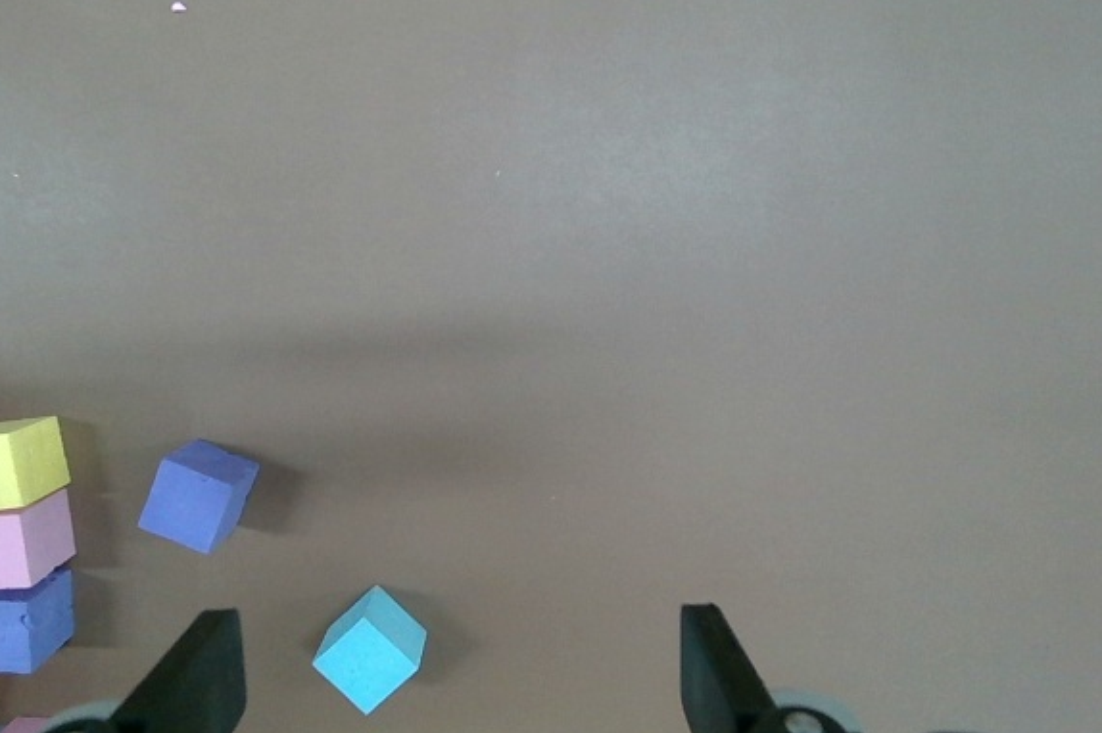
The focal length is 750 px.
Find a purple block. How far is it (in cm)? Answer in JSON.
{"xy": [2, 547], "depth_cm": 56.6}
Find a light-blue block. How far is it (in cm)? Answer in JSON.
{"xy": [369, 653], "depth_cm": 57.7}
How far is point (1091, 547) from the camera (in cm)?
60.9
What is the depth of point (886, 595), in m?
0.620
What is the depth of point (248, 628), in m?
0.639
